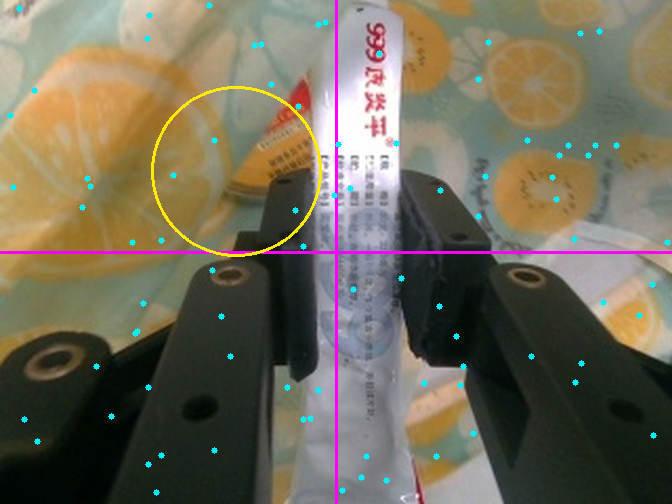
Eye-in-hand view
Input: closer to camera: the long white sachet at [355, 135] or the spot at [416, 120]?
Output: The closer one is the long white sachet at [355, 135].
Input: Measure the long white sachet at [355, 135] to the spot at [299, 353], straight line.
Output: Around 4.3 centimeters, point to point.
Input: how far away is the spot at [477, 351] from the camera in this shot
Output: Its depth is about 8.2 centimeters.
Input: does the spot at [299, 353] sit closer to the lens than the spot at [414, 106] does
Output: Yes
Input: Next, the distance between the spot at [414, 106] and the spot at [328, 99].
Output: Best guess: 12.8 centimeters.
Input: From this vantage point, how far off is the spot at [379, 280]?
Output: Somewhere near 9.6 centimeters.
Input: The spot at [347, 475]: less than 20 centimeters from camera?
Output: Yes
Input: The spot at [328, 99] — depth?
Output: 8.8 centimeters, roughly.
